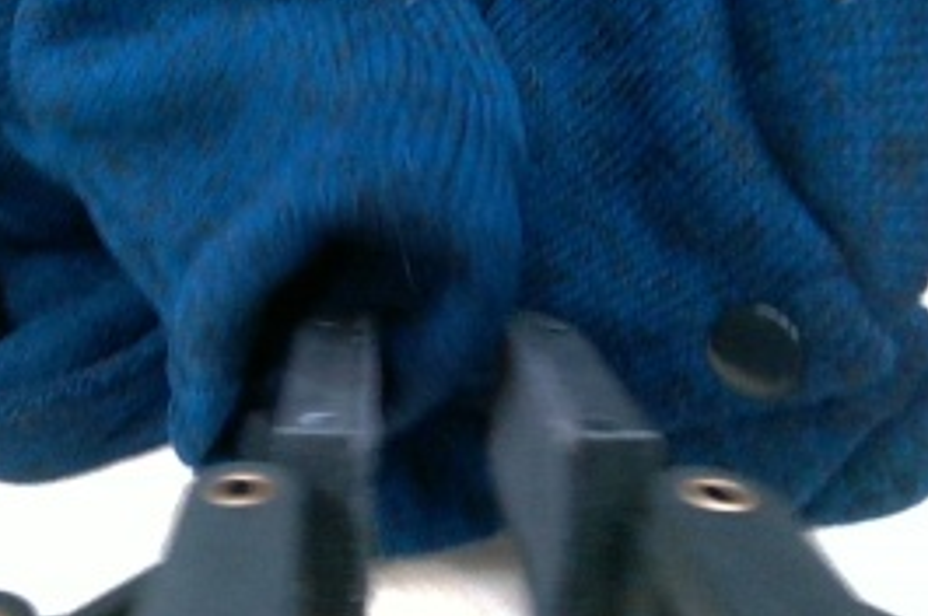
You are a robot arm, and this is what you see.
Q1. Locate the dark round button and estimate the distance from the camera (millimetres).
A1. x=758, y=351, 101mm

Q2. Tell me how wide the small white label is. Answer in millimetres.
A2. No small white label in view

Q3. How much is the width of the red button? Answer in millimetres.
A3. Red button not found

